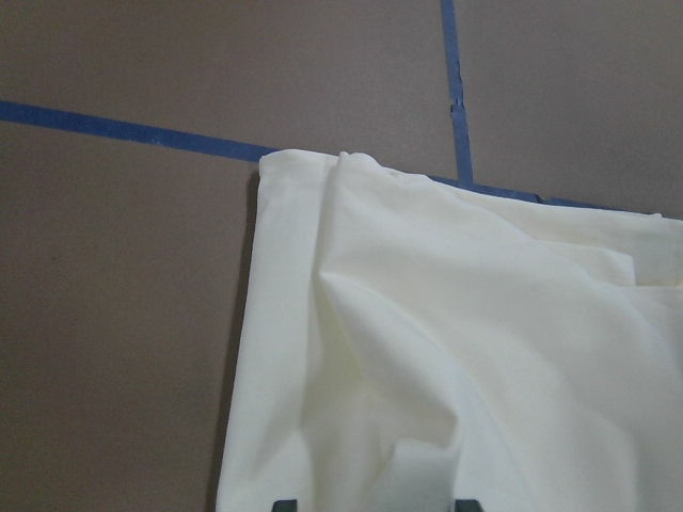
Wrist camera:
Depth-wise, the surface at 10,374 or the surface at 200,45: which comes first? Answer: The surface at 10,374.
Camera distance of the surface at 549,273? Give it in cm. Answer: 25.2 cm.
What depth does the camera see the surface at 527,261 at? Give it in cm. Answer: 25.1 cm.
What depth does the camera see the surface at 340,211 at? Give it in cm. Answer: 23.5 cm.
Depth to the surface at 212,65, please. Give it in cm. Answer: 26.1 cm.
How far does the camera sit from the surface at 252,450? Give it in cm. Answer: 19.9 cm.
